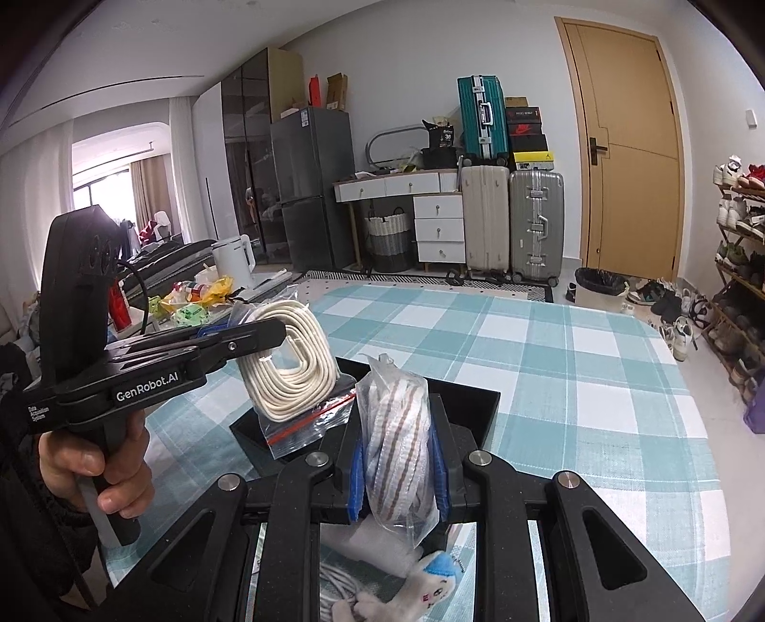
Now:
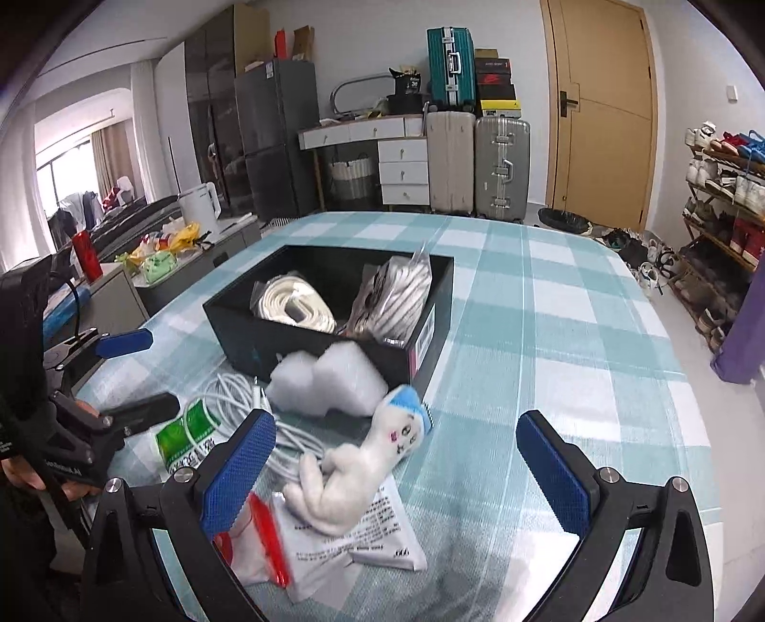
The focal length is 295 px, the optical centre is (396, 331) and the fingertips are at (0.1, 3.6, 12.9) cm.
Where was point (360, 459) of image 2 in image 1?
[392, 615]
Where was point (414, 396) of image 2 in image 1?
[450, 562]
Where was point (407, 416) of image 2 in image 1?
[440, 581]
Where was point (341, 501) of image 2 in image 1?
out of view
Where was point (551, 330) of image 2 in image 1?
[591, 448]
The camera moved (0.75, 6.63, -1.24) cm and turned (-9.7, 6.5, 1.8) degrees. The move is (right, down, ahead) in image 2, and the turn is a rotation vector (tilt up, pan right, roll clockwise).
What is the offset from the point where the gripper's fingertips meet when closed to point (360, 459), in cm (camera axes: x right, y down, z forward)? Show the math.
Match in image 1: (392, 615)
Lens distortion: too large to triangulate
Depth by eye ~ 13.4 cm
Right of the camera ~ -1.8 cm
Down from the camera ~ 6.3 cm
Offset = (right, down, depth) - fingertips = (-1.8, 6.3, 13.4) - (0.1, 3.6, 12.9) = (-1.9, 2.7, 0.5) cm
If I closed now, would that point be between the fingertips? no
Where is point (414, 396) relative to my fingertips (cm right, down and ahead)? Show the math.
Match in image 1: (450, 562)
Lens distortion: too large to triangulate
Depth by eye ~ 15.4 cm
Right of the camera = (x - centre x) * depth / focal length = (414 - 396) * 15.4 / 295 = 0.9 cm
Down from the camera = (y - centre y) * depth / focal length = (396 - 331) * 15.4 / 295 = 3.4 cm
Offset = (right, down, depth) - fingertips = (0.9, 3.4, 15.4) - (0.1, 3.6, 12.9) = (0.8, -0.2, 2.5) cm
If I closed now, would that point be between the fingertips? no
